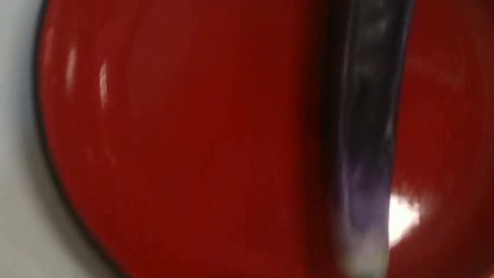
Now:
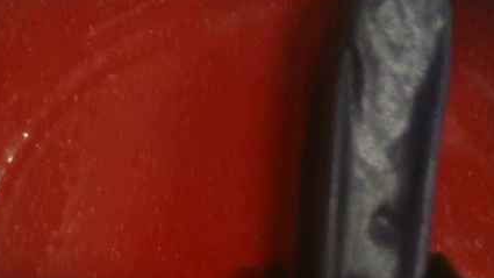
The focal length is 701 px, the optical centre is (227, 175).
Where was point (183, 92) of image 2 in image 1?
out of view
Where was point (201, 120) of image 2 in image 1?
out of view
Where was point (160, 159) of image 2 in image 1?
[233, 2]
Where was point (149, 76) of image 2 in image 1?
out of view
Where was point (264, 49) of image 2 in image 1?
out of view
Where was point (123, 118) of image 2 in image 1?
out of view
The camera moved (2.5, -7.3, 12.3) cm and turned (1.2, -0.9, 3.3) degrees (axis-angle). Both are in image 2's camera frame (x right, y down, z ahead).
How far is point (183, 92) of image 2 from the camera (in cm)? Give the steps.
Same point in image 1: out of view, so can't triangulate
Depth ≈ 22.6 cm
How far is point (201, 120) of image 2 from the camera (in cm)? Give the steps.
Same point in image 1: out of view, so can't triangulate
Depth ≈ 22.5 cm
